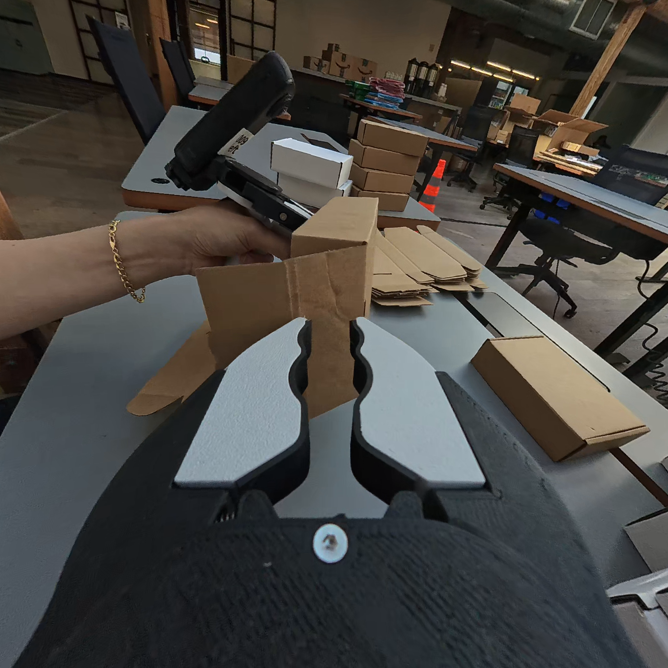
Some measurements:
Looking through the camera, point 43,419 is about 24 cm away.
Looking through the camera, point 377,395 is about 9 cm away.
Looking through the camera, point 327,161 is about 61 cm away.
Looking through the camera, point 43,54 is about 501 cm away.
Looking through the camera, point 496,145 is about 450 cm away.
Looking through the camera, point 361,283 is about 16 cm away.
